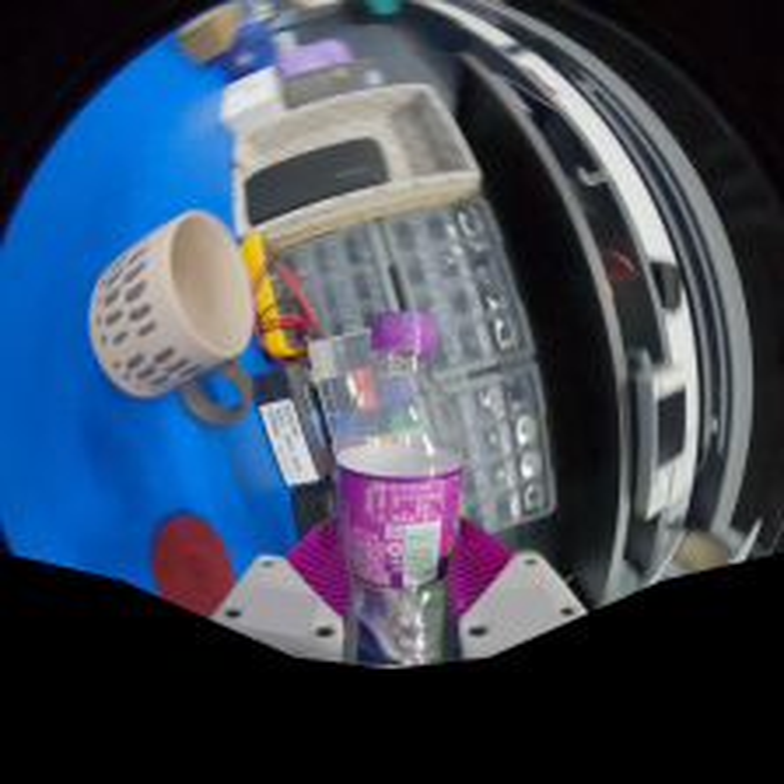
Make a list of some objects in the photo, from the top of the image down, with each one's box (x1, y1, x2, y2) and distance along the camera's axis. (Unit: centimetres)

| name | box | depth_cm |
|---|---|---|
| black case | [245, 140, 388, 224] | 33.3 |
| clear plastic organizer box | [276, 200, 556, 532] | 43.3 |
| beige mug | [88, 210, 256, 424] | 10.6 |
| yellow multimeter | [242, 234, 298, 357] | 36.1 |
| black box | [252, 364, 332, 486] | 32.9 |
| dark red coaster | [150, 514, 234, 616] | 14.9 |

